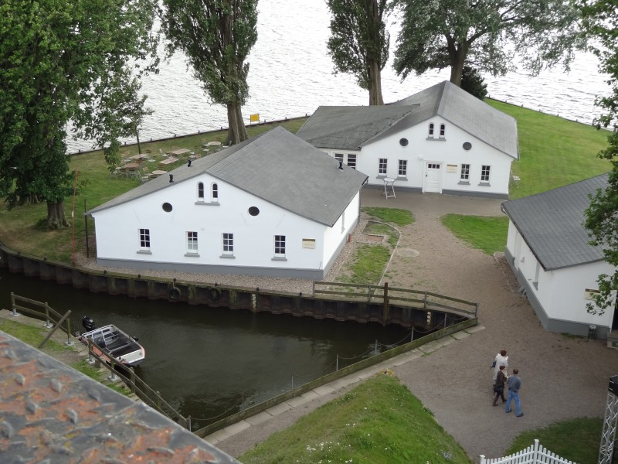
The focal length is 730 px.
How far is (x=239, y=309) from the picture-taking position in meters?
36.4

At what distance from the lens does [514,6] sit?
65.7 meters

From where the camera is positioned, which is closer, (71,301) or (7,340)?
(7,340)

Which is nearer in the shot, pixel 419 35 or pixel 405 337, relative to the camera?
pixel 405 337

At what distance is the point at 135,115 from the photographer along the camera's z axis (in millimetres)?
56656

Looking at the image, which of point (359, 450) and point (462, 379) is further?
point (462, 379)

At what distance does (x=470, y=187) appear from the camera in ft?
168

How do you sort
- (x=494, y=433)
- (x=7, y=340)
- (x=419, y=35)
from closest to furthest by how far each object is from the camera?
(x=7, y=340)
(x=494, y=433)
(x=419, y=35)

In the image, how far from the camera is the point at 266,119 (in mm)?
77875

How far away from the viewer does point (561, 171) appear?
57.2m

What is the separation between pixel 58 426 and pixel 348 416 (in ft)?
61.0

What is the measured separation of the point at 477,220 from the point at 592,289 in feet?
54.2

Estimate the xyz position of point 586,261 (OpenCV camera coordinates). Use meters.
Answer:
(11.24, 1.17, 29.72)

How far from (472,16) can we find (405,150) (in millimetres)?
17816

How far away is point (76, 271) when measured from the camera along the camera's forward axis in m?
38.6

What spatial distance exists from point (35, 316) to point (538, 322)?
79.2 ft

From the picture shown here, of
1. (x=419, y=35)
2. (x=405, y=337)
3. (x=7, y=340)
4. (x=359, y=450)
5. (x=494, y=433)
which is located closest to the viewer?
(x=7, y=340)

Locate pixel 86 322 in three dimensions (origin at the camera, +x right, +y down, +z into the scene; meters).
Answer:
(-10.16, 4.10, 33.50)

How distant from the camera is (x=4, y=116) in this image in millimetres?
36688

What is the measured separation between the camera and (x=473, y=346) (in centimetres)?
3075

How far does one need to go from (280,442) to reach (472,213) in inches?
1134

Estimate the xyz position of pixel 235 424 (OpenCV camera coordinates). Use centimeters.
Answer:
(-251, 659, 2522)

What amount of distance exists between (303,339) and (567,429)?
13694 millimetres
